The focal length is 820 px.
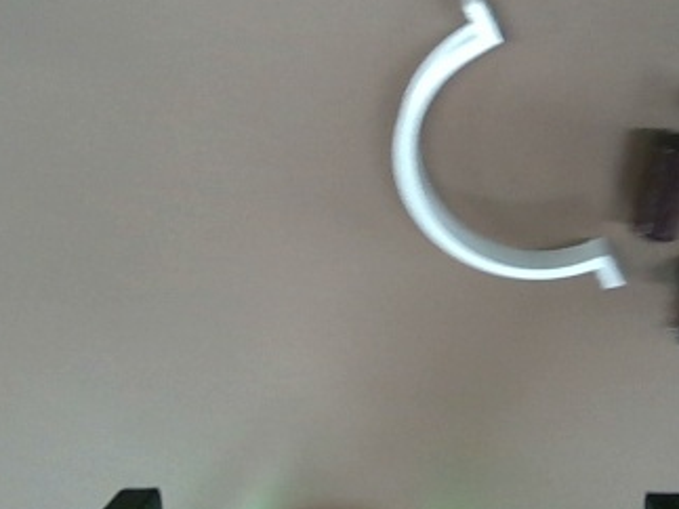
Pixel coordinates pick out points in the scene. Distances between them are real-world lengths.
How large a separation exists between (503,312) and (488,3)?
0.206 metres

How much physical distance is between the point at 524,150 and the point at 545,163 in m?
0.015

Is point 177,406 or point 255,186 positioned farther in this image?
point 177,406

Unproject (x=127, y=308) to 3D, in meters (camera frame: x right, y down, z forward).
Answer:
(-0.143, 0.036, 0.585)

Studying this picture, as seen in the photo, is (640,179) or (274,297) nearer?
(640,179)

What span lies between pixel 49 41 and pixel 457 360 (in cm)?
32.5

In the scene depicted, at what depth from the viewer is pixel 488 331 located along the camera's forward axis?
0.548 meters

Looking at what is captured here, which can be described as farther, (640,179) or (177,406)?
(177,406)

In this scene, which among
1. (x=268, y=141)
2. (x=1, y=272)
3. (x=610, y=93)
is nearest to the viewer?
(x=610, y=93)

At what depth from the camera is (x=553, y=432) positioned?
586mm

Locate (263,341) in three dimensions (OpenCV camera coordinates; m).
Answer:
(-0.051, 0.060, 0.582)

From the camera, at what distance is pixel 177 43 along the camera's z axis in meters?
0.477

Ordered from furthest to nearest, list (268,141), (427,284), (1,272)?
(1,272), (427,284), (268,141)

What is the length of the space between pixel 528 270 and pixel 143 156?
246mm

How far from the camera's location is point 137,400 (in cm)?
63.0

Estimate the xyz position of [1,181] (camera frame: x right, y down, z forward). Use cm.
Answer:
(-21.1, -4.6, 54.6)

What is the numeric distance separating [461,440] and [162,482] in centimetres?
24.1

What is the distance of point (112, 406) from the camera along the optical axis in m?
0.636

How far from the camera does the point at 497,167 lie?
48.4 centimetres

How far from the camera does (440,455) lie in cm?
61.5

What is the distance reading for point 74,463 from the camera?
26.60 inches

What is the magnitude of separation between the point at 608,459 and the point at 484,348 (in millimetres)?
140

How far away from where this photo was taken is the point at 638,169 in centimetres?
46.9
